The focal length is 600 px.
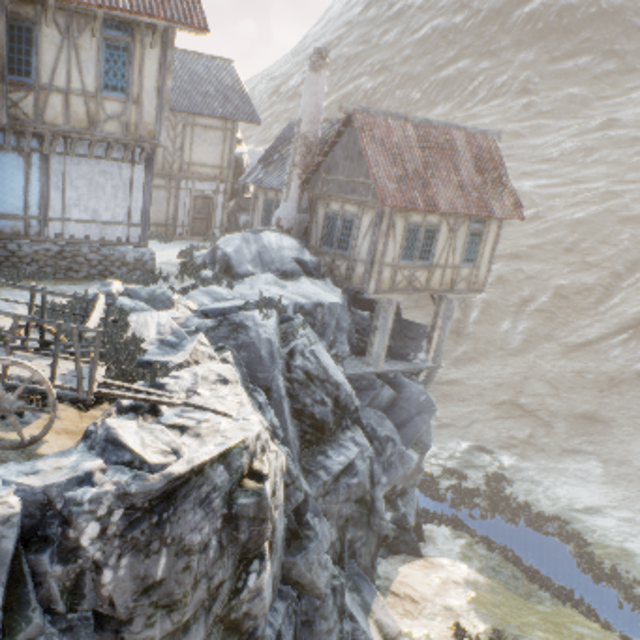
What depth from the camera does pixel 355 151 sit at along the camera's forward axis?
22.2 meters

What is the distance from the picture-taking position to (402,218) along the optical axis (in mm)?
22019

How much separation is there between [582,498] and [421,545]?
1123 centimetres

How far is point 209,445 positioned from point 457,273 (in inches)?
734

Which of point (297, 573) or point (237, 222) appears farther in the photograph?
point (237, 222)

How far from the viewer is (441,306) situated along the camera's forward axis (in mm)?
25707

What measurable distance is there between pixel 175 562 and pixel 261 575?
7.00ft

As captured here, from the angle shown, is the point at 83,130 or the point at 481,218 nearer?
the point at 83,130

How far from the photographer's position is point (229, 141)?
99.5 ft

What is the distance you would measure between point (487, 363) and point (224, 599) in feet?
121

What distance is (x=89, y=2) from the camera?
49.1 feet

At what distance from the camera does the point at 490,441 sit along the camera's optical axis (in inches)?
1362

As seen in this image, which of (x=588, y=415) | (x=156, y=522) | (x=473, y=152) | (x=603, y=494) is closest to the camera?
(x=156, y=522)

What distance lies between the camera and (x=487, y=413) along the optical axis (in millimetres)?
37190

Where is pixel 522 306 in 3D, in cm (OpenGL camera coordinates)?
(1432, 66, -4786)

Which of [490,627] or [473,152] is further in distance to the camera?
[473,152]

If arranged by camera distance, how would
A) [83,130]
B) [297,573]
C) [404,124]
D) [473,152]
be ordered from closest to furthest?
[297,573]
[83,130]
[404,124]
[473,152]

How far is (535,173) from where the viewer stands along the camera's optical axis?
7415 centimetres

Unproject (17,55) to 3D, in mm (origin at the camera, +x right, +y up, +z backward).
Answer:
(-7618, 6617, -14653)

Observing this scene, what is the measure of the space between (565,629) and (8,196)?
2114cm

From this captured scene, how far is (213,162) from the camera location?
98.5ft

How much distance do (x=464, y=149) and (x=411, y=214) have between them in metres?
4.61

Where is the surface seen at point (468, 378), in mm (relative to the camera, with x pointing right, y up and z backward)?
(9216, -3990, -41158)
